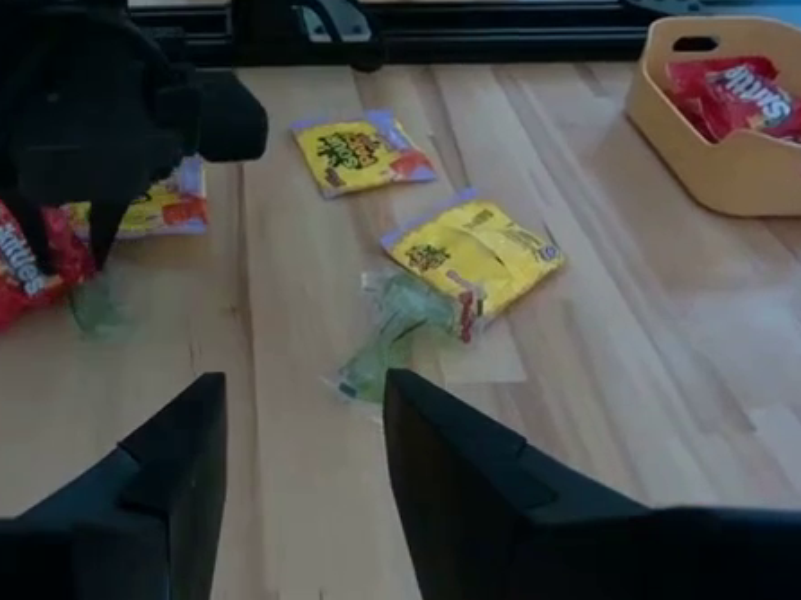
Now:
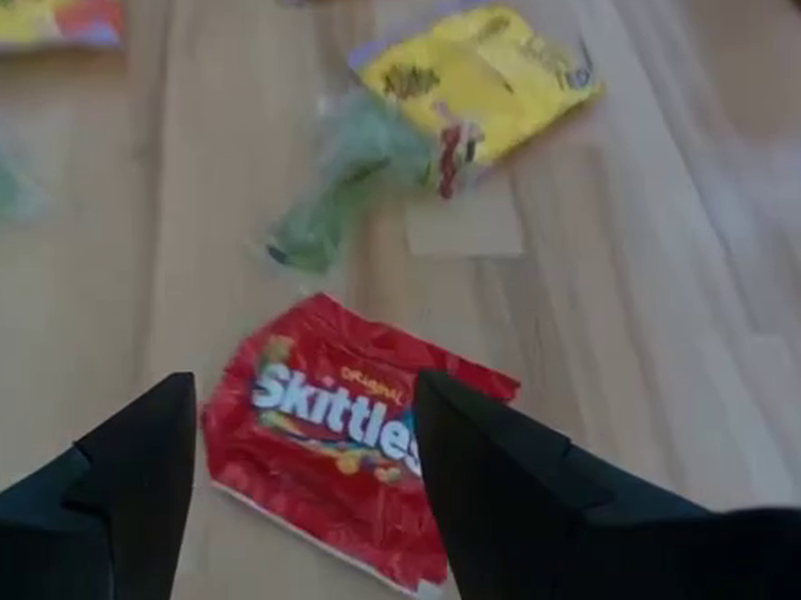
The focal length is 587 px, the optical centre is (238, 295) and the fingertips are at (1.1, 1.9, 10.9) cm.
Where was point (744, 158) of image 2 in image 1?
[673, 308]
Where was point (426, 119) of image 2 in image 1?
[445, 285]
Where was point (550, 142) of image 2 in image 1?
[535, 299]
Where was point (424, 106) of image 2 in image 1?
[442, 275]
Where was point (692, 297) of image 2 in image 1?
[653, 408]
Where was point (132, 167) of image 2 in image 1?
[228, 321]
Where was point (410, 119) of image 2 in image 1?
[434, 285]
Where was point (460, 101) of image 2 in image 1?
[466, 270]
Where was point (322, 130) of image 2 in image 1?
[369, 295]
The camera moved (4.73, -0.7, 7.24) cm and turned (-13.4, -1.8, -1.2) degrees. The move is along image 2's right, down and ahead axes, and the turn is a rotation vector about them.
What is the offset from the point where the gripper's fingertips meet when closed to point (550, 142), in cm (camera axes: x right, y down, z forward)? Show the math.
Match in image 1: (535, 299)
Lens distortion: small
Without the rotation = (535, 299) rotated by (13.4, 1.8, 1.2) degrees = (568, 165)
Disparity in y = 165 - 142 = 23 px
Pixels from centre = 165 - 295 = -130 px
Depth = (focal length × move down - pixels from centre × move ahead) / disparity = (587 × (-0.7) - (-130) × 7.24) / 23 = (-410.9 - (-941.2)) / 23 = 530.3 / 23 = 23.1 cm
Right of the camera = (x - centre x) × depth / focal length = (550 - 238) × 23.1 / 587 = 12.3 cm
Down from the camera = (y - centre y) × depth / focal length = (142 - 295) × 23.1 / 587 = -6.0 cm
From the fingertips = (right, down, depth) - fingertips = (12.3, -6.0, 23.1) - (1.1, 1.9, 10.9) = (11.2, -7.9, 12.2) cm
Between the fingers? no
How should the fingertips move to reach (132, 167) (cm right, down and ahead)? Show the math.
Match in image 1: (228, 321)
Lens distortion: small
Without the rotation = (228, 321) rotated by (13.4, 1.8, 1.2) degrees = (247, 182)
Disparity in x = 247 - 132 = 115 px
Pixels from centre = 247 - 238 = 9 px
Depth = (focal length × move right - pixels from centre × move ahead) / disparity = (587 × 4.73 - 9 × 7.24) / 115 = (2776.51 - 65.16) / 115 = 2711.35 / 115 = 23.6 cm
Right of the camera = (x - centre x) × depth / focal length = (132 - 238) × 23.6 / 587 = -4.3 cm
Down from the camera = (y - centre y) × depth / focal length = (167 - 295) × 23.6 / 587 = -5.1 cm
From the fingertips = (right, down, depth) - fingertips = (-4.3, -5.1, 23.6) - (1.1, 1.9, 10.9) = (-5.4, -7.0, 12.7) cm
Between the fingers? no
